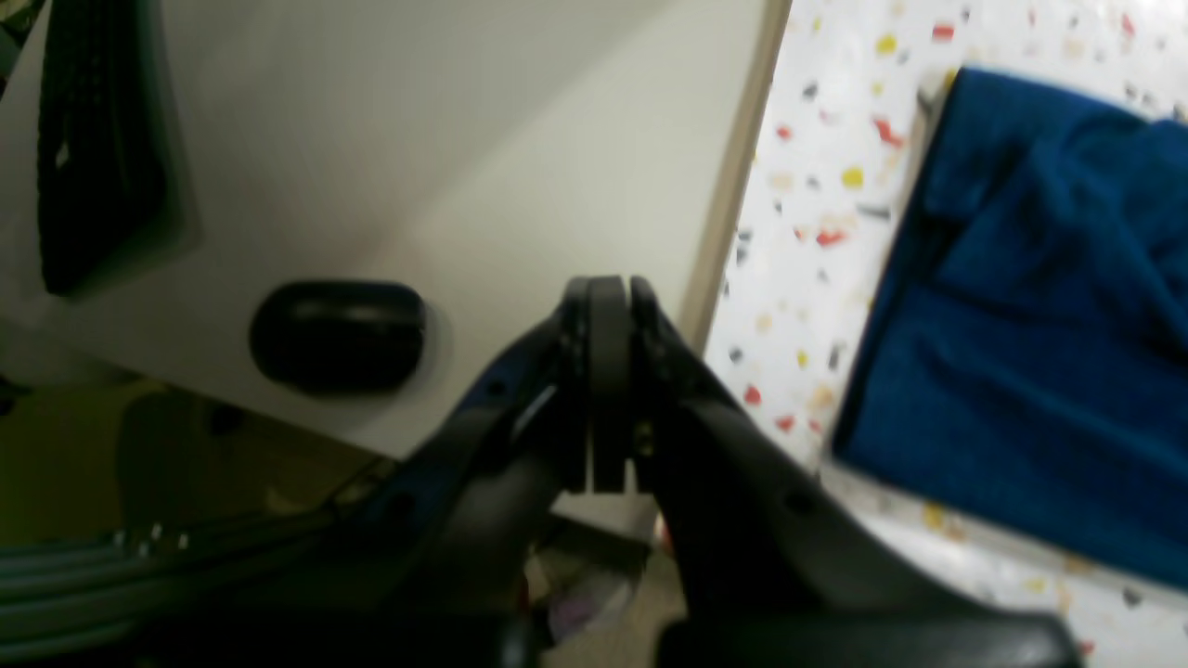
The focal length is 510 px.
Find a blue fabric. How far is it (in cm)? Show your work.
Pixel: (1016, 409)
Opposite edges: (1007, 525), (1130, 114)
Apparent size = sqrt((1130 - 1007)**2 + (525 - 114)**2) = 429 px
Actual size ~ 18.5 cm
Distance from the camera = focal length * actual size / apparent size = 510 * 18.5 / 429 = 22.0 cm
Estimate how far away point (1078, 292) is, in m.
0.203
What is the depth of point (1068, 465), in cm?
20.5
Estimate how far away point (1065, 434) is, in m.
0.207
